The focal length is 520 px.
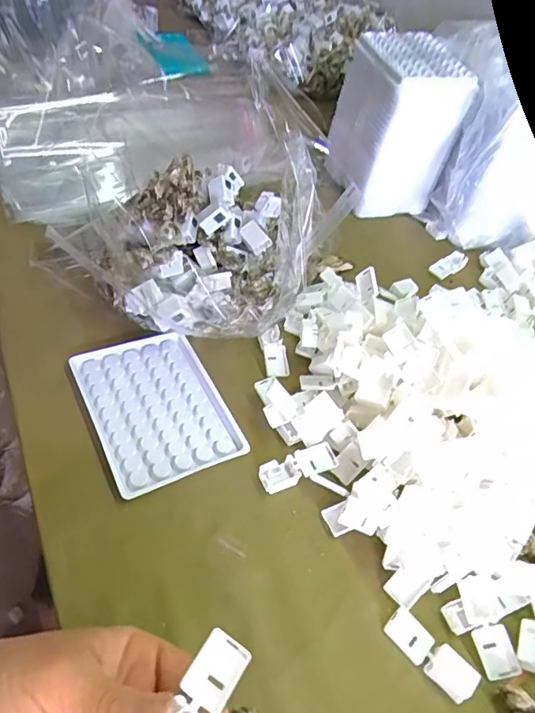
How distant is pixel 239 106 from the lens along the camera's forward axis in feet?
2.129

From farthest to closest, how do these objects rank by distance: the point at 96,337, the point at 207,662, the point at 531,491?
1. the point at 96,337
2. the point at 531,491
3. the point at 207,662

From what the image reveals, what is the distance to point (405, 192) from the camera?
0.609 meters

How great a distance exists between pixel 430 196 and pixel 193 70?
1.280 feet

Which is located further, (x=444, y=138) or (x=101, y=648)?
(x=444, y=138)

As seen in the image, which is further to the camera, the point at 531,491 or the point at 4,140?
the point at 4,140

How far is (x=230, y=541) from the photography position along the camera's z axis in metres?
0.333

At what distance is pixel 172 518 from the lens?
334 millimetres

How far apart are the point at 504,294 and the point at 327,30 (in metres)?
0.499

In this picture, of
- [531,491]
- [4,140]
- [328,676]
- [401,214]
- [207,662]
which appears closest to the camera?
[207,662]

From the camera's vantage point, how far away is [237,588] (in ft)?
1.026

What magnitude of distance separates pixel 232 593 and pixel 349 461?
0.400ft

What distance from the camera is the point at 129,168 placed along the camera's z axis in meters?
0.591

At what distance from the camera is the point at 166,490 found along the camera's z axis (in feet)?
1.129

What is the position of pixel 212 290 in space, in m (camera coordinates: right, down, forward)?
(-0.045, -0.054, 0.424)

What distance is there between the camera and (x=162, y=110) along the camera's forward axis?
0.623 m

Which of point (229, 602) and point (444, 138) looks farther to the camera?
point (444, 138)

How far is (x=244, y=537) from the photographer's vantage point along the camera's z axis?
337 mm

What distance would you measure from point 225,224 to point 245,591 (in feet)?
0.944

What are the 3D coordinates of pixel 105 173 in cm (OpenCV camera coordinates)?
(-17.9, -20.2, 57.7)

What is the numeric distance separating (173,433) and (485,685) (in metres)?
0.248

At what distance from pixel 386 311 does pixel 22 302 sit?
0.307 m

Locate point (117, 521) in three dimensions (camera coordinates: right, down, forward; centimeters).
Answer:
(-9.3, 10.3, 32.4)
